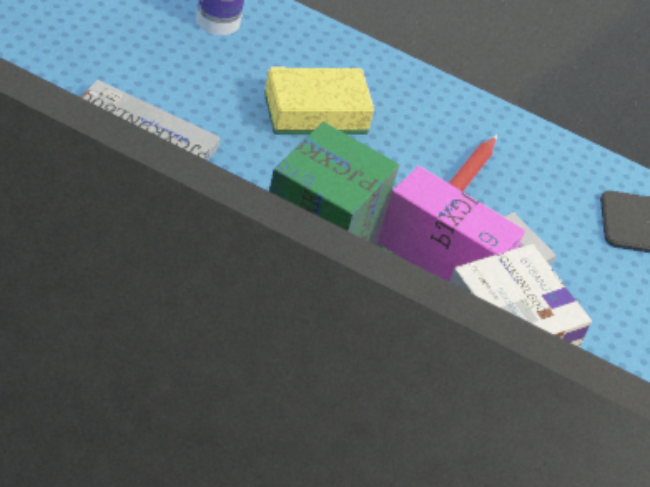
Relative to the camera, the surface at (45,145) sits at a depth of 74 cm.
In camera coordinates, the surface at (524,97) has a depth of 295 cm.
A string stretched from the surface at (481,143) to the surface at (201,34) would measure 30 cm.
